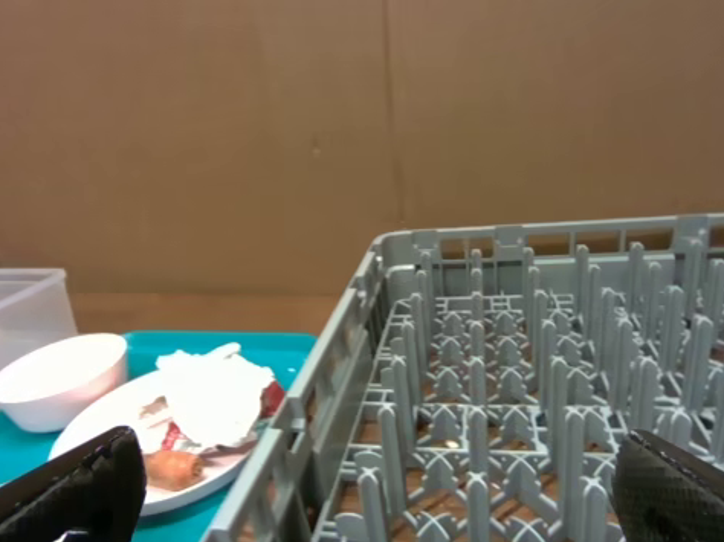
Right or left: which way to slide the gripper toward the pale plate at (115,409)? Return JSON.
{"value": "left"}
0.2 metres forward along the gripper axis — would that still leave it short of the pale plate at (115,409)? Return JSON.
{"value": true}
